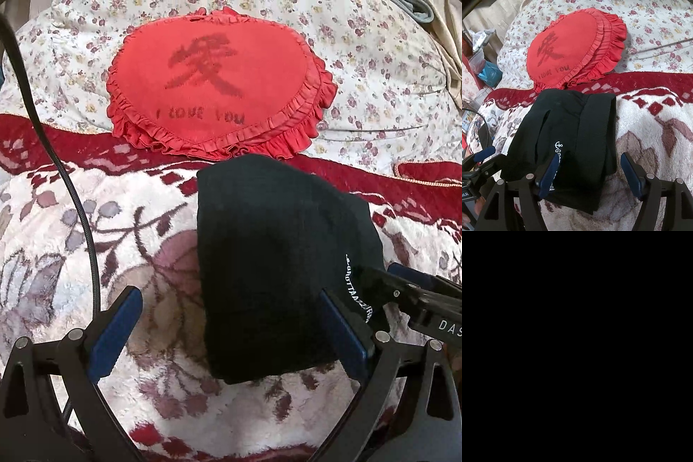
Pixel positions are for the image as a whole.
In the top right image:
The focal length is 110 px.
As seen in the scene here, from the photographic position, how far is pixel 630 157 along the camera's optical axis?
0.09 meters

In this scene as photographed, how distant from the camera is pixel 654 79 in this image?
194 millimetres

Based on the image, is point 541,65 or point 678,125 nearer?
point 678,125

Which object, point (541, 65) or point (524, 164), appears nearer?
point (524, 164)

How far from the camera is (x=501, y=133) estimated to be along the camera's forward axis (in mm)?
350

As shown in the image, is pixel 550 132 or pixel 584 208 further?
pixel 550 132

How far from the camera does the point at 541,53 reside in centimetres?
32.6

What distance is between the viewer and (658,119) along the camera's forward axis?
13.4 centimetres

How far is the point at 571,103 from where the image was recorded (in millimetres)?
160

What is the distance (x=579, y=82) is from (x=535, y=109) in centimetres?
15.8

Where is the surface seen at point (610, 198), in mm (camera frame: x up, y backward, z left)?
(-101, -101, -38)

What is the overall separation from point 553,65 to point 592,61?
0.12 meters

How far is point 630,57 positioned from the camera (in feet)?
0.98

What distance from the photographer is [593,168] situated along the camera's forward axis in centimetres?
10.9

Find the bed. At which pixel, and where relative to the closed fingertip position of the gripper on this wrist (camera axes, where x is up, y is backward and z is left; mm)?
[682, 133], offset (28, 27, -130)

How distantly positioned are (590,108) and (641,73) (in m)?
0.19

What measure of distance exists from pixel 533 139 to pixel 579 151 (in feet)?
0.24

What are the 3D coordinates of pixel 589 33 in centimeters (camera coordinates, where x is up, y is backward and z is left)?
(23.4, -24.7, -2.7)
